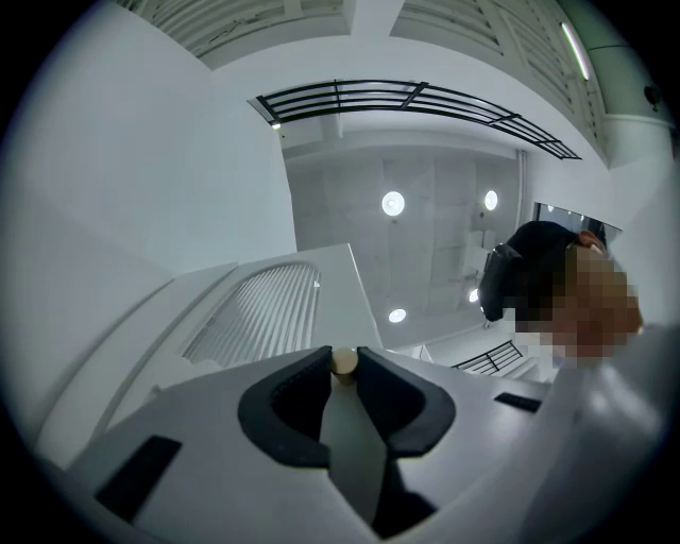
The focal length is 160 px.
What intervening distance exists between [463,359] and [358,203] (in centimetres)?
618.9

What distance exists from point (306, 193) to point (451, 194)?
4147mm

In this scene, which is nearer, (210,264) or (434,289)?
(210,264)

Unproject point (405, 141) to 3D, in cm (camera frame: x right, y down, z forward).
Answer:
(124.1, -254.7, 255.4)

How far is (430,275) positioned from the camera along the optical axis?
5.017 meters

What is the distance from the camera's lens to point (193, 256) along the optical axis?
0.459m

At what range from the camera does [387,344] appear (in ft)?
18.973

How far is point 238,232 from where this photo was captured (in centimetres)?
76.8

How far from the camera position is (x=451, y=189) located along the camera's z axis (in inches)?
152.05

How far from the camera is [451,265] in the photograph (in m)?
4.837

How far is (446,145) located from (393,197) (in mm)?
1700

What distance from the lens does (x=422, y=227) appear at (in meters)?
4.396

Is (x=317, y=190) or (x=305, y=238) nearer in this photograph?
(x=317, y=190)

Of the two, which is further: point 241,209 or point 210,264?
point 241,209

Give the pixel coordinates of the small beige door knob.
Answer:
[342,362]

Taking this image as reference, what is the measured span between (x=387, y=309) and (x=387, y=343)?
4.781 feet

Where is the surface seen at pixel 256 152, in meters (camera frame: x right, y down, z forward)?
(-0.666, -0.918, 0.994)

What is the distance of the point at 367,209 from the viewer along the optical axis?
4.239 m
